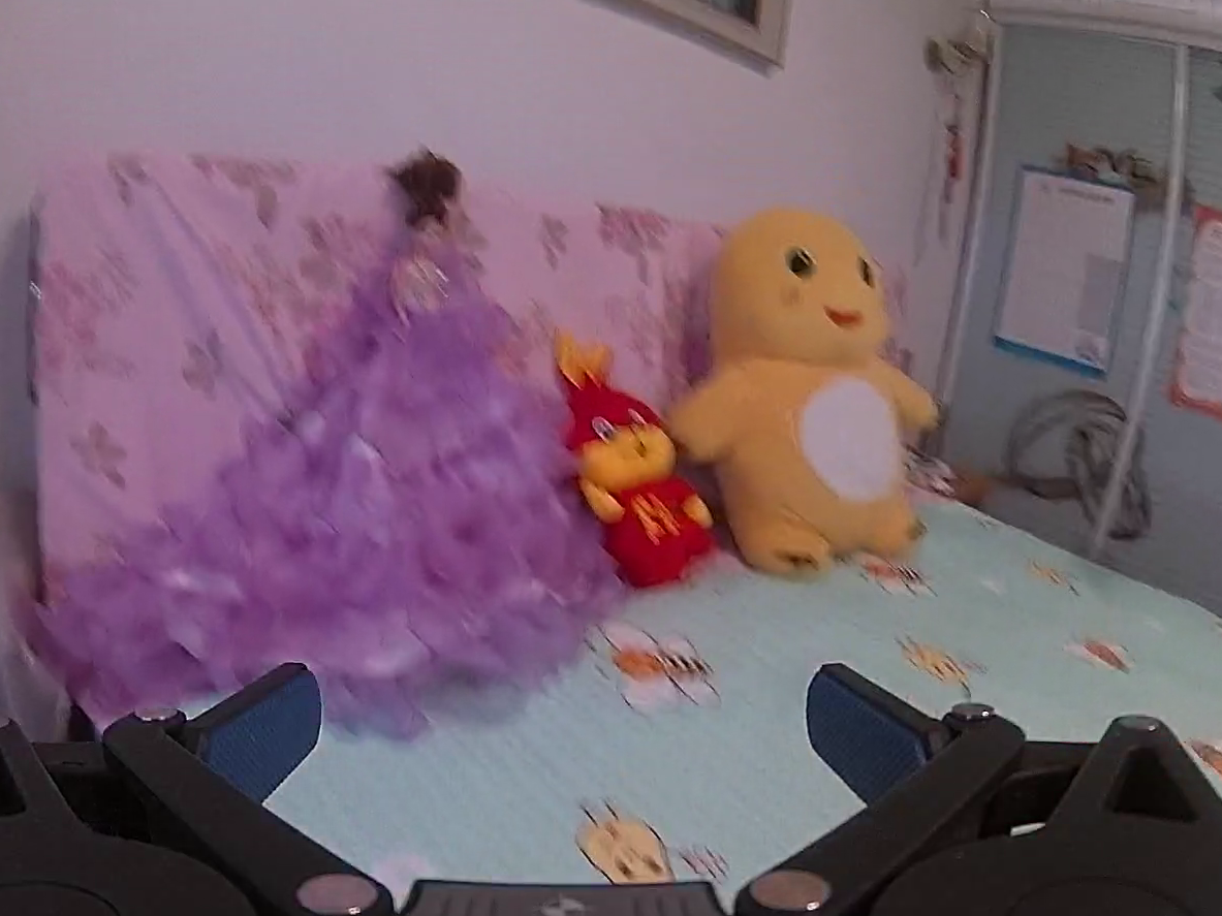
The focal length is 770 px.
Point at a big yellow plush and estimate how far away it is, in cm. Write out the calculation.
Pixel: (813, 414)
Opposite edges: (725, 241), (860, 550)
Span in the image = sqrt((860 - 725)**2 + (550 - 241)**2) = 337 px
Physical span ~ 55.5 cm
Distance = focal length * physical span / span in the image = 770 * 55.5 / 337 = 126.8 cm
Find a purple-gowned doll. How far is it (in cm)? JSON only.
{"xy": [369, 486], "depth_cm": 80.7}
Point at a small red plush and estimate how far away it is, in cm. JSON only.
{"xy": [643, 497], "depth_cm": 105.2}
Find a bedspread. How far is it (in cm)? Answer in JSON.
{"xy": [1040, 662], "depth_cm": 93.9}
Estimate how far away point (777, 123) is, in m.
1.499
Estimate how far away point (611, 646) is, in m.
0.883
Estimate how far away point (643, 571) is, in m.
1.032
